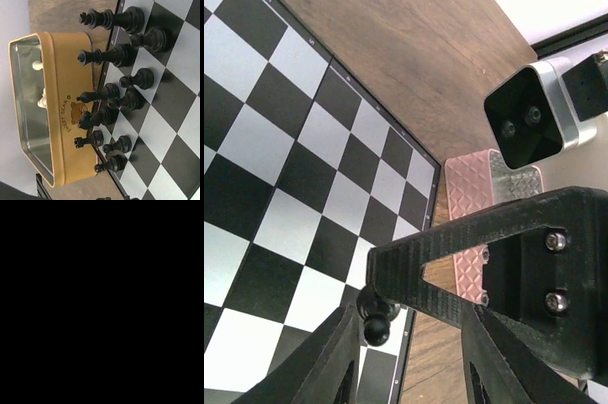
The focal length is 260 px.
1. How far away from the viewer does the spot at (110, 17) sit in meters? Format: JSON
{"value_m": 0.176}
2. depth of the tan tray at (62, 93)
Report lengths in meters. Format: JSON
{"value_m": 0.285}
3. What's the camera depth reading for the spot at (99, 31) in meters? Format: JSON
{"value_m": 0.278}
